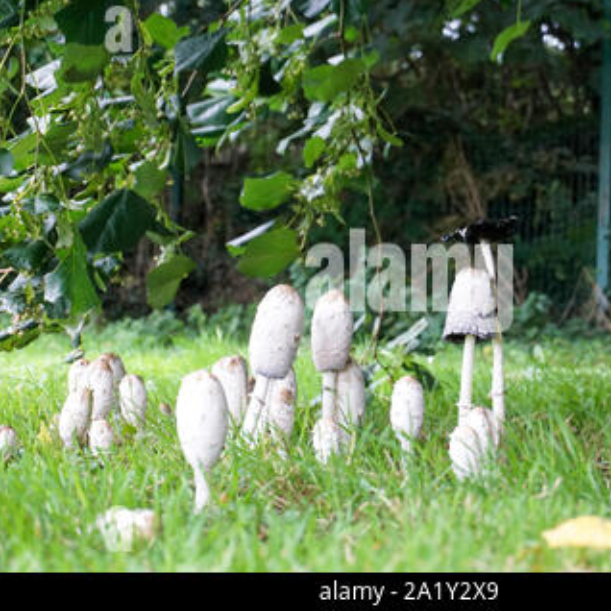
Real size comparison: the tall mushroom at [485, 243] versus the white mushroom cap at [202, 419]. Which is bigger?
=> the tall mushroom
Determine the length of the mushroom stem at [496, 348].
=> around 0.20 meters
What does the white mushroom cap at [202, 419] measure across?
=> around 0.05 meters
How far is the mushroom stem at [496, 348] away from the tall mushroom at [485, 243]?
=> around 0.11 meters
